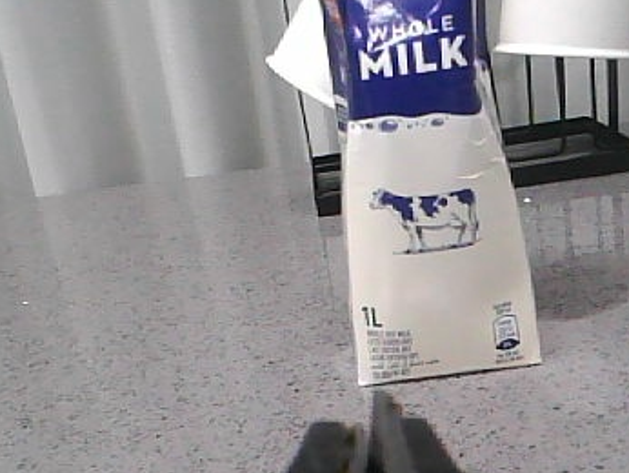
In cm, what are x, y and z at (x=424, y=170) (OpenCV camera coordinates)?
(3.9, -2.4, 31.6)

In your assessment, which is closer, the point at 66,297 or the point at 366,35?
the point at 366,35

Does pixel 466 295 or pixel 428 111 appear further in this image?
pixel 466 295

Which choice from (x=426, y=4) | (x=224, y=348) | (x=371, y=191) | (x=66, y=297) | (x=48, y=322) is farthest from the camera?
(x=66, y=297)

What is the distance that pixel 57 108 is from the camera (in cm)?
78.1

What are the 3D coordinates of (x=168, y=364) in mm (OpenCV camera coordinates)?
(-67, 59, 415)

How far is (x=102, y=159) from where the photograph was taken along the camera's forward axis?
2.635ft

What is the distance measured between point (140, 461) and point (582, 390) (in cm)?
16.8

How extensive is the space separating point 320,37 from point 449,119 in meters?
0.262

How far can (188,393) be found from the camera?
1.254 feet

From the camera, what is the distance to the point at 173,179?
80.5cm

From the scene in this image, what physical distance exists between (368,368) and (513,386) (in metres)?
0.058

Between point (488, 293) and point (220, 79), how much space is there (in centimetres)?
48.8

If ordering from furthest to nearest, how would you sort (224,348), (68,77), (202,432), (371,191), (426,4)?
(68,77)
(224,348)
(202,432)
(371,191)
(426,4)

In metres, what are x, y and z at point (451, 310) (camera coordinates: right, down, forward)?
(0.053, 0.028, 0.342)

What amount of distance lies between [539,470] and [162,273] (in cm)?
31.4

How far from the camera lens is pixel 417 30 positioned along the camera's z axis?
301 millimetres

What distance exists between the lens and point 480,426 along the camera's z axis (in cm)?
31.7

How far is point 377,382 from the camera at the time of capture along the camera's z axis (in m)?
0.358

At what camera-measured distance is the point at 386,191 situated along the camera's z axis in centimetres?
32.1

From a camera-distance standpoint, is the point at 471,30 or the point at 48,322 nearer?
the point at 471,30

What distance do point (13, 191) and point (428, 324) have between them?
0.566 m

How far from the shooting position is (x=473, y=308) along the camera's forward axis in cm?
34.2
